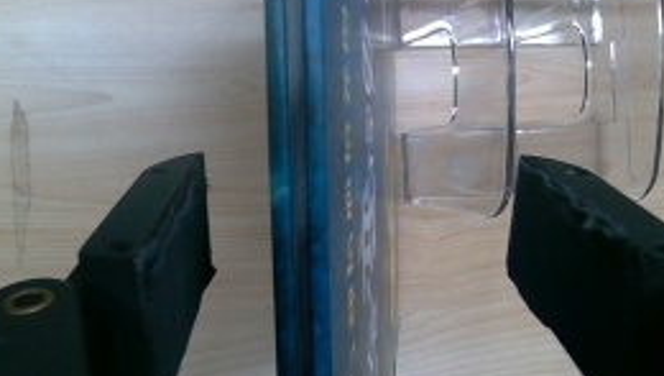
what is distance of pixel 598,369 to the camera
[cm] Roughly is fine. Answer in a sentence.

Pixel 598,369 sits 8 centimetres from the camera.

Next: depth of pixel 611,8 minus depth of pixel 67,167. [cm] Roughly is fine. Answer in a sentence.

Depth-wise, pixel 611,8 exceeds pixel 67,167 by 9 centimetres.

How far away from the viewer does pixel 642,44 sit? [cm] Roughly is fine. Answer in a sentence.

From the lens, pixel 642,44 is about 41 centimetres away.

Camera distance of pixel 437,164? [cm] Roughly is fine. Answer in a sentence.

The estimated depth of pixel 437,164 from the camera is 37 centimetres.

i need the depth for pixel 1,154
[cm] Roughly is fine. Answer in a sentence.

The range from the camera to pixel 1,154 is 30 centimetres.

